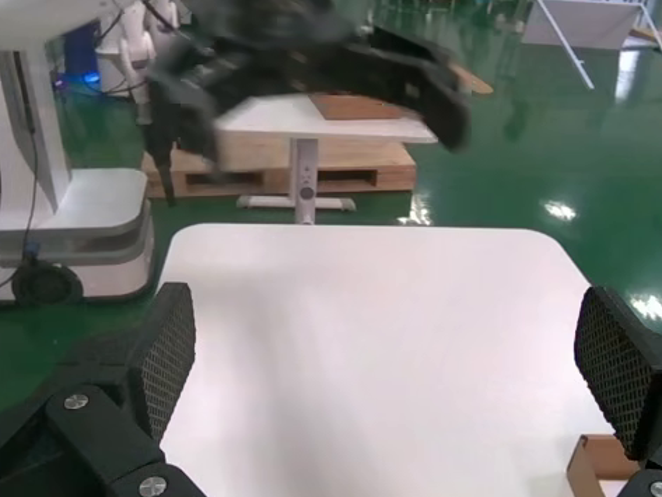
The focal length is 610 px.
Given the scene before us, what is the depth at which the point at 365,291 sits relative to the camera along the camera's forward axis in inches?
30.84

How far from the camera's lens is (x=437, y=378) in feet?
2.143

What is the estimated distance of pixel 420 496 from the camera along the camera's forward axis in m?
0.530

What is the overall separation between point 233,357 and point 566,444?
0.358m

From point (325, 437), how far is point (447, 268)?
332 mm

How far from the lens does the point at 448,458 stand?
1.846 feet

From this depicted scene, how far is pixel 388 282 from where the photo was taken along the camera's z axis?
79.9cm

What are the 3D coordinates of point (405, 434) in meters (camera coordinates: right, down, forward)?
(0.073, 0.181, 0.587)

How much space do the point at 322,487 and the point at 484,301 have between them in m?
0.337

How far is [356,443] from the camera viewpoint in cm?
58.1

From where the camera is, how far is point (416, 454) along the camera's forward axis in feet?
1.860

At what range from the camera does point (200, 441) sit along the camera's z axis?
1.904 feet

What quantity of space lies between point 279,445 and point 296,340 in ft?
0.494

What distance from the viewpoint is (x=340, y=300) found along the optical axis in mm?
768

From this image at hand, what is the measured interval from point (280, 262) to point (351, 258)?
0.099m

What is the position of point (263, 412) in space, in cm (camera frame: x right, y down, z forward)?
(-6.7, 16.5, 61.3)

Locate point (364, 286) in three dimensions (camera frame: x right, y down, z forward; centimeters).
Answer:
(4.4, 5.0, 79.5)
